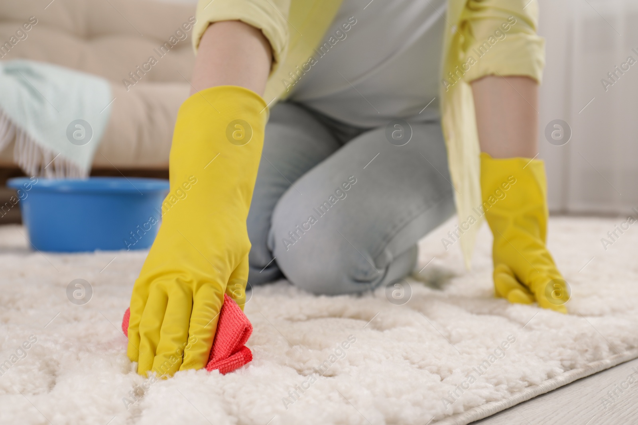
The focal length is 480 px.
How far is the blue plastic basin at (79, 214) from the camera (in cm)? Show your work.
Opposite edges: (9, 186), (169, 184)
Actual size ≈ 35.5 cm
Size in the image = √((169 - 9)² + (186 - 184)²) = 160 px
Depth = focal length · actual size / size in the image = 480 · 35.5 / 160 = 106.5 cm
